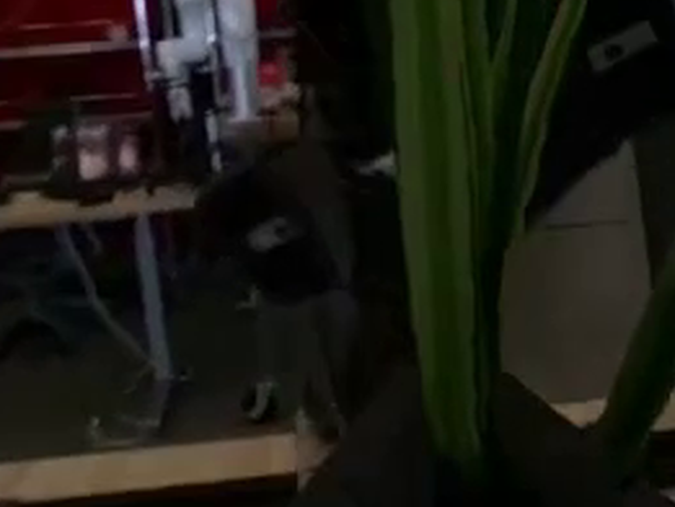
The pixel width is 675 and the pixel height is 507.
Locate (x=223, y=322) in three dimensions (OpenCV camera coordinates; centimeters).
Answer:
(-47.5, 29.1, 357.4)

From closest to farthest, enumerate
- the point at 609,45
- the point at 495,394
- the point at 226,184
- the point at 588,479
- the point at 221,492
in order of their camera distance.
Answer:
the point at 588,479, the point at 495,394, the point at 609,45, the point at 226,184, the point at 221,492

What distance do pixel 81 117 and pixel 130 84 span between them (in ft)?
1.658

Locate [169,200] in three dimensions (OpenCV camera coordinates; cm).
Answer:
(-52.9, -16.7, 270.0)

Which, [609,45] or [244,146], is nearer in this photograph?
[609,45]

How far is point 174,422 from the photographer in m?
2.724

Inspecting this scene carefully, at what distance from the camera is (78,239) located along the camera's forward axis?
3350mm

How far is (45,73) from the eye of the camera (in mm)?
3661

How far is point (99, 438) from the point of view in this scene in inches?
107.45

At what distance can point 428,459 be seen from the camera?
77 mm

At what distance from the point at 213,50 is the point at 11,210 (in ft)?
2.673

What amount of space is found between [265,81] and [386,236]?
90.14 inches

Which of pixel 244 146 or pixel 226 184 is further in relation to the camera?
pixel 244 146

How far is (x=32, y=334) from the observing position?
375.8 centimetres

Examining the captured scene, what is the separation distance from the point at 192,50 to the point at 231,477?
200.1 centimetres

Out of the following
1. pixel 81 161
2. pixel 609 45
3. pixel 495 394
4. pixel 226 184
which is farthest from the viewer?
pixel 81 161

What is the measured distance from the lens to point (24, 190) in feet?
9.582

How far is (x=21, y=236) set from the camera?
12.400 ft

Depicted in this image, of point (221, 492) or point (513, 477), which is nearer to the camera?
point (513, 477)

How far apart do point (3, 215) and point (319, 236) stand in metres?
2.510

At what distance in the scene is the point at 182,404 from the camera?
2.840 metres

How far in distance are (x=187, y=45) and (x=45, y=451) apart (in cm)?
134.5

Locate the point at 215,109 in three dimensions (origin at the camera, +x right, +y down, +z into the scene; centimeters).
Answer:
(-36.9, -43.9, 260.7)
